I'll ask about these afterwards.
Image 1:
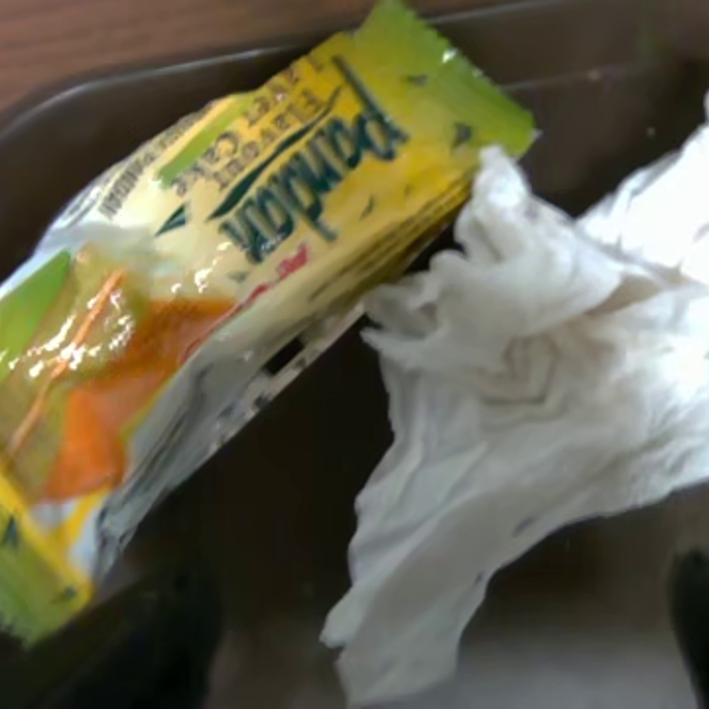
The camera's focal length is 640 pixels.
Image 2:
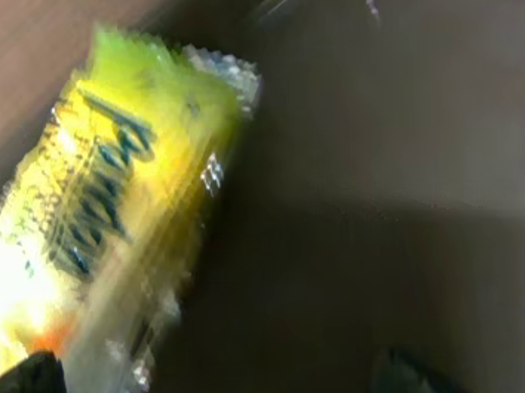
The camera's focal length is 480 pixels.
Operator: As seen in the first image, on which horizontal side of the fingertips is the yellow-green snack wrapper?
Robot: left
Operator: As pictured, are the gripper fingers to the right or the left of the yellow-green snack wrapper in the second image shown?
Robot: right
